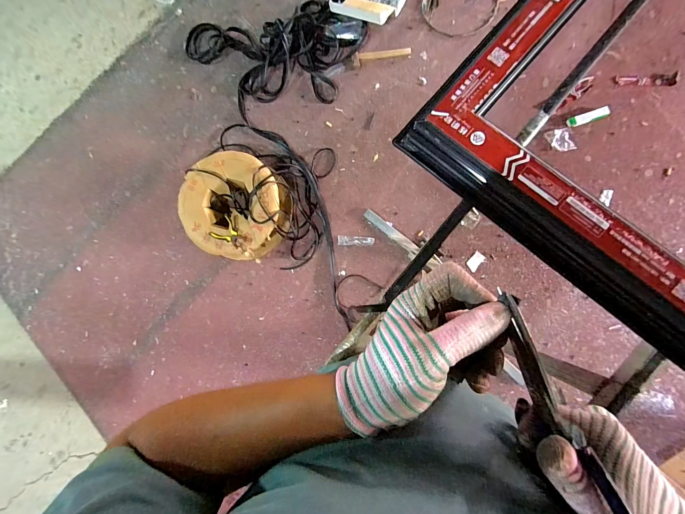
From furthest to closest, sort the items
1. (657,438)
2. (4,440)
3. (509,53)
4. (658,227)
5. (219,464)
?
(4,440)
(658,227)
(657,438)
(509,53)
(219,464)

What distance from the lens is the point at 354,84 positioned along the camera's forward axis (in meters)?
1.600

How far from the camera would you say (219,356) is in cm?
149.9

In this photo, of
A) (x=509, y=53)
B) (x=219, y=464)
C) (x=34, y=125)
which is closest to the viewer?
(x=219, y=464)

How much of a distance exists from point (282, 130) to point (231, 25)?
683mm

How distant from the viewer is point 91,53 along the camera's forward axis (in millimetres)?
1837

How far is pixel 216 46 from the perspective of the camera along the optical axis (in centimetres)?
170.5

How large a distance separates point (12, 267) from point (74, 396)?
81.7cm

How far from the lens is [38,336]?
172.9 cm

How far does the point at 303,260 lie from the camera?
1.524 metres

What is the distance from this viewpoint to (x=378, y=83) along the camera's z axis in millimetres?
1584

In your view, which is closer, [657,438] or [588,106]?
[657,438]

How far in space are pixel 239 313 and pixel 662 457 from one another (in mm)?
1878

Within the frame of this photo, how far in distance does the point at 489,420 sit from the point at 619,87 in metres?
1.924

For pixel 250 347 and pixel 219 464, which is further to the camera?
pixel 250 347

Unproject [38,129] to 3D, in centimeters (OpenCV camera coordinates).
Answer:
(-184.0, -77.3, 189.7)

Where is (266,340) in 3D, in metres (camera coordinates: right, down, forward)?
(-0.367, 0.404, 1.507)

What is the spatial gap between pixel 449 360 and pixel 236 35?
6.751ft

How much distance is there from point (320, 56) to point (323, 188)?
2.295 feet

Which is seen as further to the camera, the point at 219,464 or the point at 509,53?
the point at 509,53

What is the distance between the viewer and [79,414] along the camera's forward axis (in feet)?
5.989

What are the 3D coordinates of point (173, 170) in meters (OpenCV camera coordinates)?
(-0.901, -0.460, 1.670)

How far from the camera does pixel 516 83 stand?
1503mm
